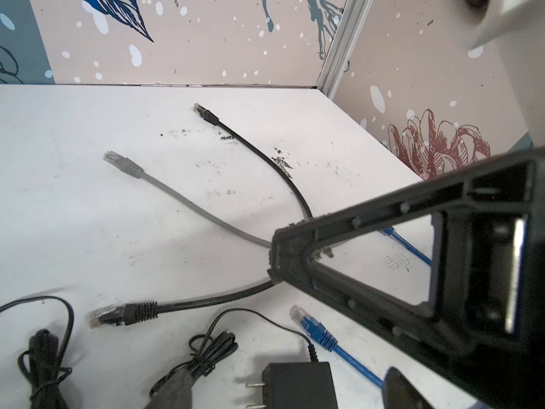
end effector approach distance the plug at (296,385) (cm): 6.2
end effector lateral offset to the plug at (296,385) (cm; count right as positive): 1.0
gripper-frame up/down to the plug at (296,385) (cm; positive means up): -9.3
